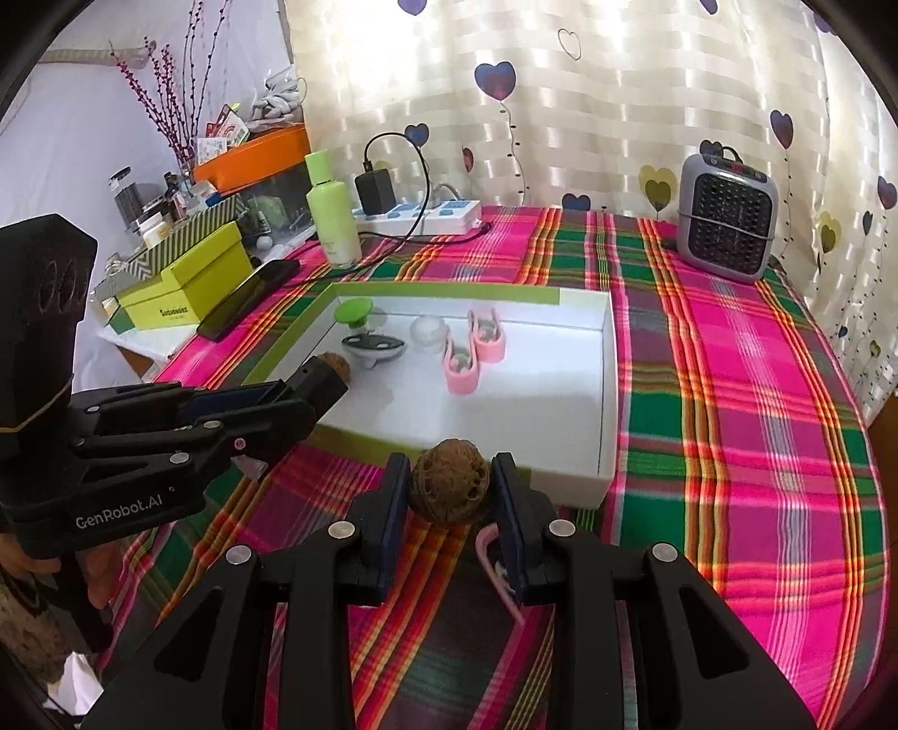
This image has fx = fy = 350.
* **measured depth of the carved walnut:** 10 cm
